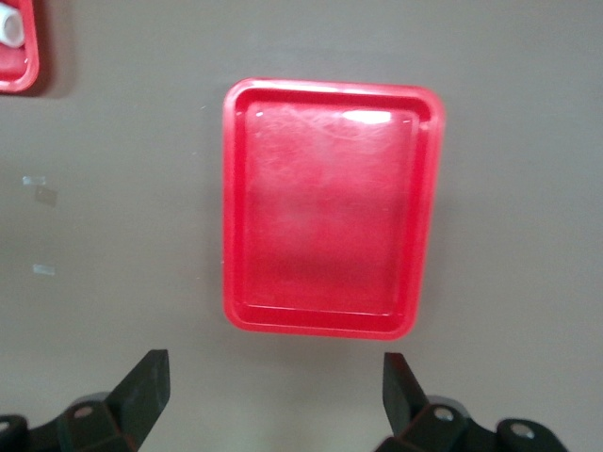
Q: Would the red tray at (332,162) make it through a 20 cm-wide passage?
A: No.
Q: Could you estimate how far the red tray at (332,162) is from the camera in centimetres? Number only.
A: 47.8
